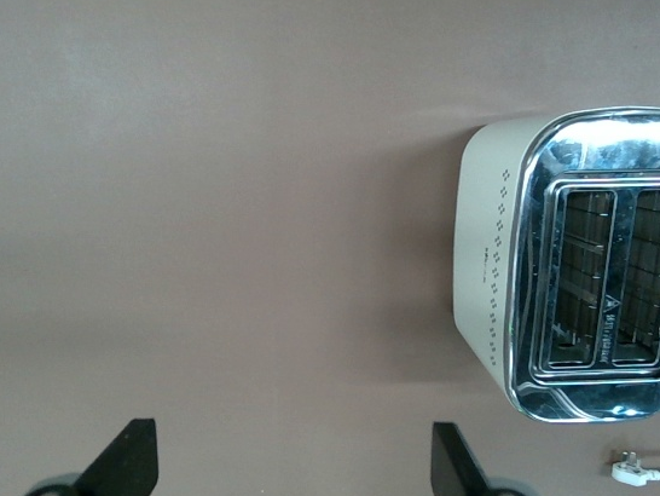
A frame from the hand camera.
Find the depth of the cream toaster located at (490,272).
0.400 meters
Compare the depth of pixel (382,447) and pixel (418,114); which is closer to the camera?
Pixel (418,114)
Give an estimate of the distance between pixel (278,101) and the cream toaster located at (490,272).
0.273 meters
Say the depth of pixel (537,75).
0.491 meters
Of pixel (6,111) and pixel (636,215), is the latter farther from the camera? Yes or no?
No
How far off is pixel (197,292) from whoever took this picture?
0.531 meters
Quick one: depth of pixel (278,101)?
0.490 meters
